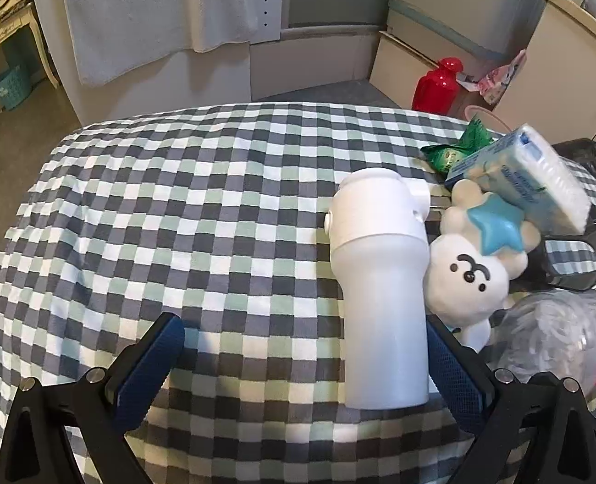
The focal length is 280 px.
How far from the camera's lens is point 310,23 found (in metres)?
0.819

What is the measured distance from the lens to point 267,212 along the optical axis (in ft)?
0.473

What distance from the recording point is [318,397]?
0.339 ft

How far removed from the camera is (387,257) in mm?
101

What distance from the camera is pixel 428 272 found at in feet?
0.370

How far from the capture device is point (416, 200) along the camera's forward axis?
111mm

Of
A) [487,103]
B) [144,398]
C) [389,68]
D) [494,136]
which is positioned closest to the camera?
[144,398]

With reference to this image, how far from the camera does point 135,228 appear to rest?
132 millimetres

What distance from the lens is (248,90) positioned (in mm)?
930

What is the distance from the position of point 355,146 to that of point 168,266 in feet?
0.427

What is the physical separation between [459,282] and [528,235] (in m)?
0.042

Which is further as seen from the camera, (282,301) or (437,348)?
(282,301)

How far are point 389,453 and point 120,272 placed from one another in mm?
150

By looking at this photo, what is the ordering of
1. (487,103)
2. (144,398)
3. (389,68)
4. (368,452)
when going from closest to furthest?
(144,398), (368,452), (487,103), (389,68)

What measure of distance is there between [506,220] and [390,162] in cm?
8.8

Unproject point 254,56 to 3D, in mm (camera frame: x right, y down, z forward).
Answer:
(-155, -655, 835)

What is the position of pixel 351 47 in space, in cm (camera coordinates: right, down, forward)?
(22.7, -81.3, 96.9)

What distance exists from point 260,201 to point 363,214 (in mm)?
61

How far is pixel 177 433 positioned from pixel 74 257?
0.329 ft

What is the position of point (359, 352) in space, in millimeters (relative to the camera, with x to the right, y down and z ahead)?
(21, 39, 92)

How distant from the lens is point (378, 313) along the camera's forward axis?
9.5 cm

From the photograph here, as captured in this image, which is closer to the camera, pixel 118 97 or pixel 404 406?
pixel 404 406
